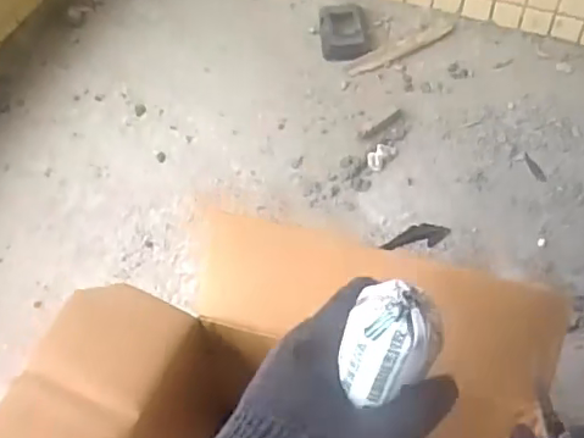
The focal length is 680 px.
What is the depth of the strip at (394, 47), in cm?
112.4
